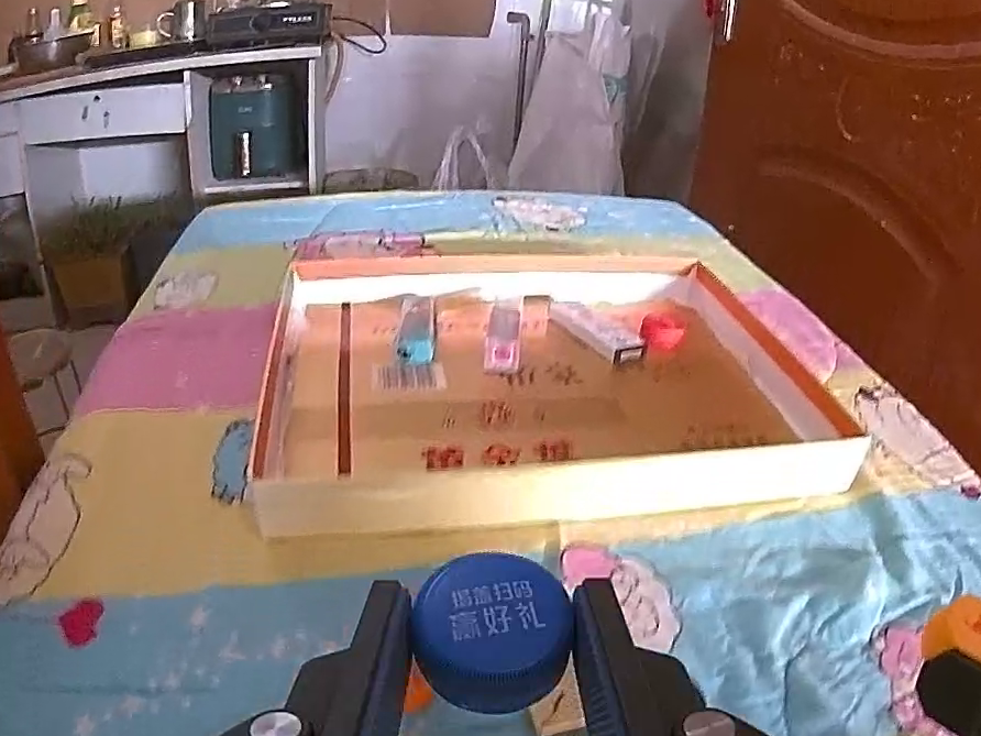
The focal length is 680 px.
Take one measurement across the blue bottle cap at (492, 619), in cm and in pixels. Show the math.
Real span ≈ 3.0 cm
Edge pixels: (492, 553), (492, 715)
Span in pixels = 715 - 553 = 162 px
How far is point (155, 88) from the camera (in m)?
1.38
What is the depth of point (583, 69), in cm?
138.8
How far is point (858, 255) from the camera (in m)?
0.76
